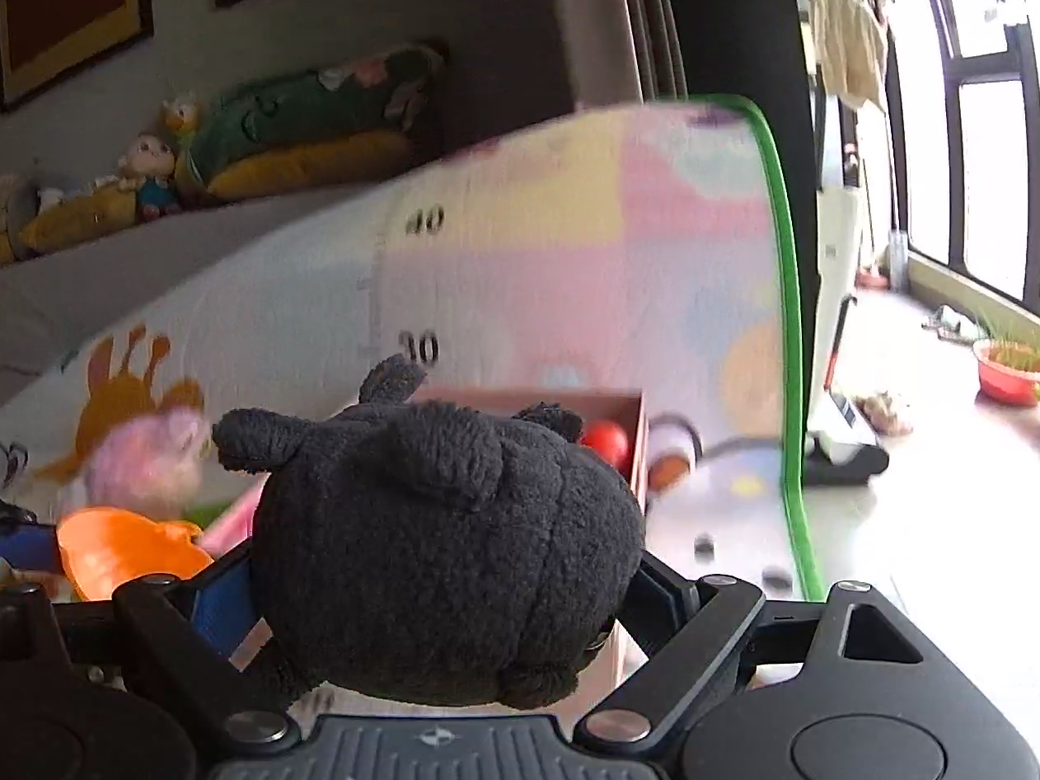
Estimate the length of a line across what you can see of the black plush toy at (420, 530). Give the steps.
Real span ≈ 6.7 cm
Edges: (253, 524), (645, 539)
Apparent span = sqrt((645 - 253)^2 + (539 - 524)^2) = 392 px
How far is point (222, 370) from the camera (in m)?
0.50
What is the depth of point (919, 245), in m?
2.50
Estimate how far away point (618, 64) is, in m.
0.60
